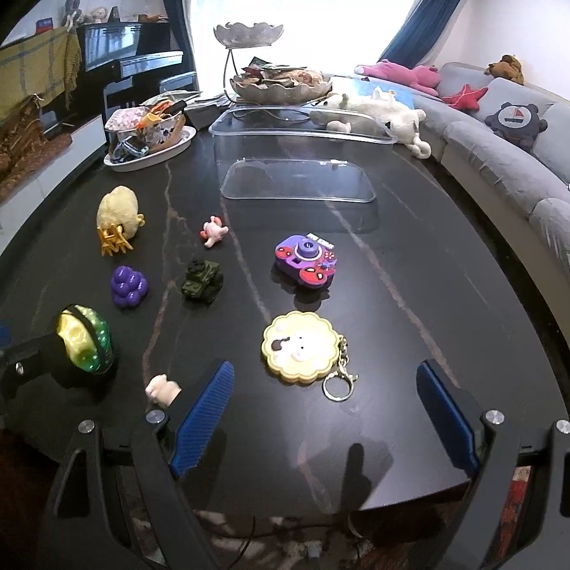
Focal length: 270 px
<question>If the arm was aimed at the cookie-shaped keychain but stopped at the grape toy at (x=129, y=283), on which side of its target did it miss, left or right?</question>
<answer>Left.</answer>
<question>In a horizontally flipped copy of this photo, which side would the grape toy be on compared with the cookie-shaped keychain, left or right?</question>
<answer>Right.</answer>
